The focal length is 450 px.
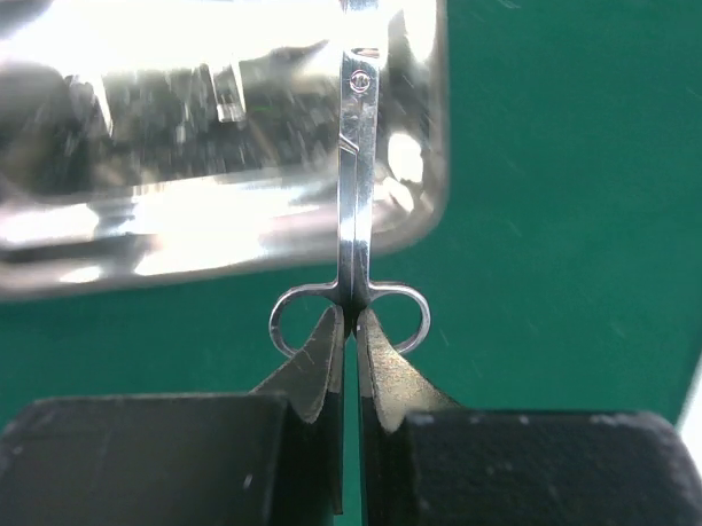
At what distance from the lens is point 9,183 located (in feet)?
0.67

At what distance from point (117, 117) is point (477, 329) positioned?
206 millimetres

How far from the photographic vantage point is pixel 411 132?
0.20 meters

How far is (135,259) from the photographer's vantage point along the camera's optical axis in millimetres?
220

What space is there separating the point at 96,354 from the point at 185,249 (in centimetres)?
8.1

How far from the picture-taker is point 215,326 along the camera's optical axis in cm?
23.8

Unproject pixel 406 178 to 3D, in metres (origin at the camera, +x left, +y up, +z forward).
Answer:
(-0.026, 0.040, 0.213)

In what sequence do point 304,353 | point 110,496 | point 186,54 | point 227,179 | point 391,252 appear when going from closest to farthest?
point 110,496 < point 304,353 < point 186,54 < point 227,179 < point 391,252

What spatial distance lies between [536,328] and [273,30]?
0.20 m

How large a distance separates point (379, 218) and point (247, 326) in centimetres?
9.0

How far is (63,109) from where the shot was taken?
192mm

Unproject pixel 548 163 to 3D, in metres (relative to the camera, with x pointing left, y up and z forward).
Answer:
(-0.095, 0.048, 0.215)

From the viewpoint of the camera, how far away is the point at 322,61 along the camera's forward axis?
191 mm

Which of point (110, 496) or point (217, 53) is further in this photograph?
point (217, 53)

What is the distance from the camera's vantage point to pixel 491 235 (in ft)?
0.75

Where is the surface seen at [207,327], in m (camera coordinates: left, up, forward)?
(0.076, -0.034, 0.238)

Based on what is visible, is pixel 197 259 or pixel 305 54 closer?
pixel 305 54

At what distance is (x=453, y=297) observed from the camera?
241 millimetres

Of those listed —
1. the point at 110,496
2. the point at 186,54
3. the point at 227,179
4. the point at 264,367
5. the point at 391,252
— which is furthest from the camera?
the point at 264,367

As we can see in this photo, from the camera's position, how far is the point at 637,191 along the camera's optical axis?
22.4cm

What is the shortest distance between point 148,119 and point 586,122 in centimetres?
19.9

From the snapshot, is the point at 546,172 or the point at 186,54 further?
the point at 546,172

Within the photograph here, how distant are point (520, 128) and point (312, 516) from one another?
0.637ft
